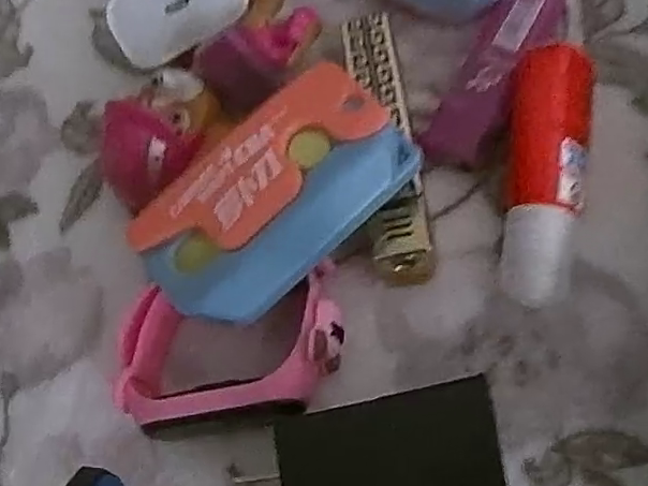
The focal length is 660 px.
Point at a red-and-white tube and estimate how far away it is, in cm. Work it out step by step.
Pixel: (544, 174)
Edge pixels: (505, 169), (584, 177)
Size in the image = √((584 - 505)² + (177 - 169)²) = 79 px
True size ≈ 2.1 cm
Distance = focal length × true size / size in the image = 660 × 2.1 / 79 = 17.5 cm
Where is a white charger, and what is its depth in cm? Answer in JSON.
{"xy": [177, 4], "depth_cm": 17.9}
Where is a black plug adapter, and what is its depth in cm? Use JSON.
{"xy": [394, 480], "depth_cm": 13.7}
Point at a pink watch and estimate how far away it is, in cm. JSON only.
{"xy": [236, 356], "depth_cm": 17.7}
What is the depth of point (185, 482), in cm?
16.6
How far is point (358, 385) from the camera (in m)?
0.172
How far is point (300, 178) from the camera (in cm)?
15.1
